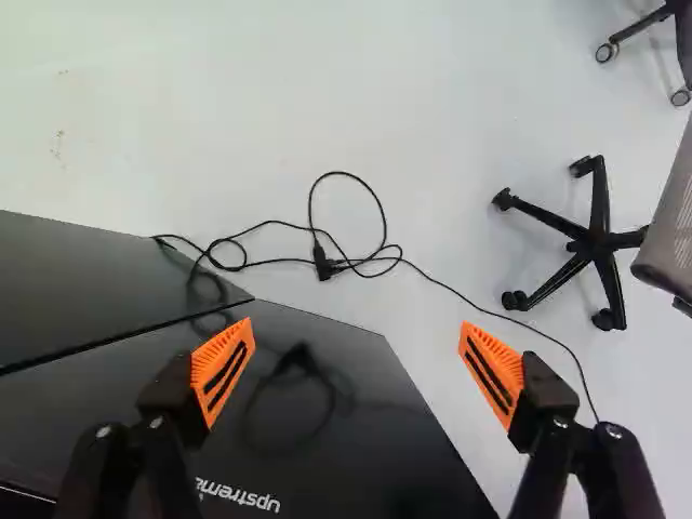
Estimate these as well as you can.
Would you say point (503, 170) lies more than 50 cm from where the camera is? Yes.
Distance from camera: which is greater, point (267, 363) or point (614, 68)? Point (614, 68).
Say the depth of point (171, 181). ~90.5 cm.
